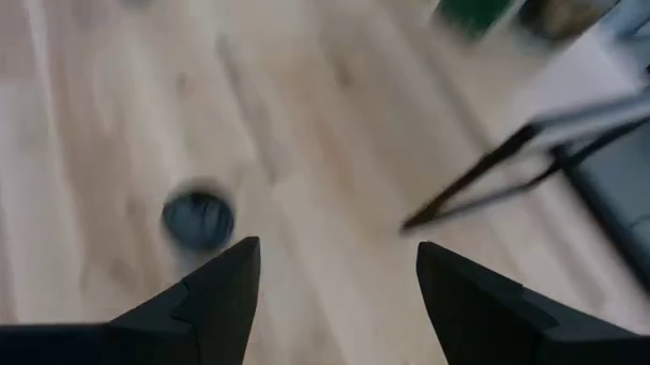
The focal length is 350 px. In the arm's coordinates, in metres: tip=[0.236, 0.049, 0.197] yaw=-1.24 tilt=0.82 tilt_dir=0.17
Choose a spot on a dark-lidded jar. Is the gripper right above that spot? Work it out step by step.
Dark-lidded jar: at (197, 218)
Going straight down, the gripper lands at: (279, 321)
Gap right in the picture ≈ -0.062 m
Gap up in the picture ≈ 0.047 m
Picture right, in the arm's axes = (cos(yaw), sin(yaw)) = (cos(-1.24), sin(-1.24)) = (0.325, -0.946)
Picture up, in the arm's axes = (-sin(yaw), cos(yaw)) = (0.946, 0.325)
Move = gap right × picture right + gap up × picture up = -0.062 × (0.325, -0.946) + 0.047 × (0.946, 0.325) = (0.024, 0.074) m
Target = tip + move = (0.236, 0.049) + (0.024, 0.074) = (0.260, 0.123) m
Distance to move = √(0.024² + 0.074²) = 0.078 m
Lined up (within 0.02 m)? 0.078 ≥ 0.02, so no
